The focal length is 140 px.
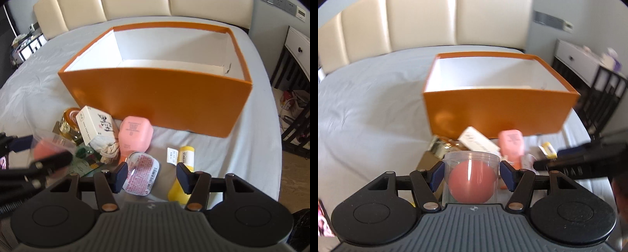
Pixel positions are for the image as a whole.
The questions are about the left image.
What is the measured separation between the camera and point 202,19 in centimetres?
57.6

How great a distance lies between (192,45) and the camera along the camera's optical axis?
0.29m

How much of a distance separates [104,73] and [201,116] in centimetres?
14.3

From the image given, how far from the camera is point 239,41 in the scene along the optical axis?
41.7 cm

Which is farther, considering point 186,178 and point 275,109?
point 275,109

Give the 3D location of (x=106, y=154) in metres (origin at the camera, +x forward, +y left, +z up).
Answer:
(0.195, 0.067, -0.033)

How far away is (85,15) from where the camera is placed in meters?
0.74

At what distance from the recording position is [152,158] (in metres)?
0.20

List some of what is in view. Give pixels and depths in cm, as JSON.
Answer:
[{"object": "bed", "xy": [38, 91], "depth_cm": 39.9}, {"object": "yellow tube", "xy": [178, 192], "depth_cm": 16.6}, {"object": "foil-lidded tub", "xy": [141, 174], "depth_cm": 18.4}]

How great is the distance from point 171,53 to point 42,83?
0.50 metres

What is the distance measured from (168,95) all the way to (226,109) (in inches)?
2.97

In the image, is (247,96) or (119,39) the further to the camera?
(119,39)

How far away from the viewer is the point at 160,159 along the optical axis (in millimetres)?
216

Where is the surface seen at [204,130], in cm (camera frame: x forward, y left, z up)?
(21.4, -7.8, 0.1)

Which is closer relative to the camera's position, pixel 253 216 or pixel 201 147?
pixel 253 216

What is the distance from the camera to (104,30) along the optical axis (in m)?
0.64

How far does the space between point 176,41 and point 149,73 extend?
8.42 inches

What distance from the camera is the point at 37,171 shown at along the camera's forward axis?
0.09m
